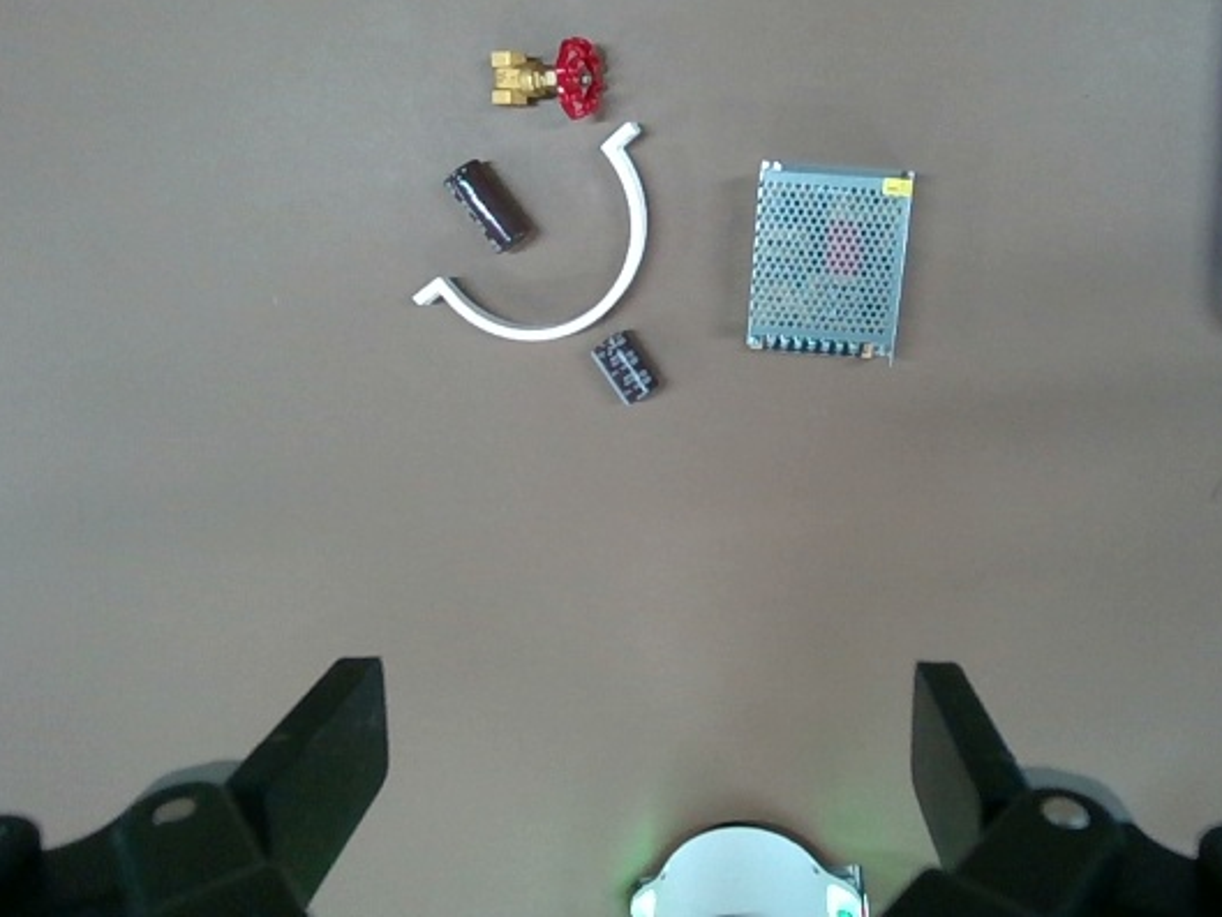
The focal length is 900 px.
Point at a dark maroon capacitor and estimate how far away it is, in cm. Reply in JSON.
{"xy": [474, 183], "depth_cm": 61.2}
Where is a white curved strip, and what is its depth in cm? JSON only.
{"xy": [444, 287], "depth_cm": 63.0}
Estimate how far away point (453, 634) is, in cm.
71.2
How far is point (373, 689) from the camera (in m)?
0.14
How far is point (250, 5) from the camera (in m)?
0.62
